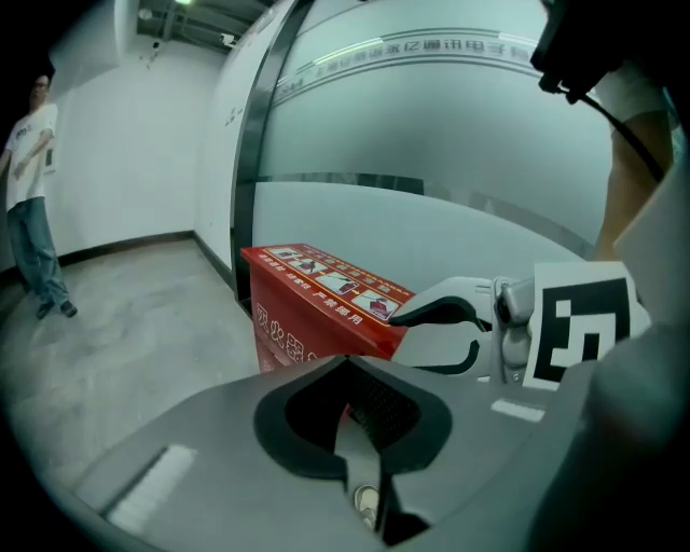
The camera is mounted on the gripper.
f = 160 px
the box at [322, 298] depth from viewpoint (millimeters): 233
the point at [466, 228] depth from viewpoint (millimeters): 299
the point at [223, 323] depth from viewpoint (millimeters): 841
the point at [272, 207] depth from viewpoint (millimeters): 689
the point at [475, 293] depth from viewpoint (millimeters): 119
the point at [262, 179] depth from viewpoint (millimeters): 695
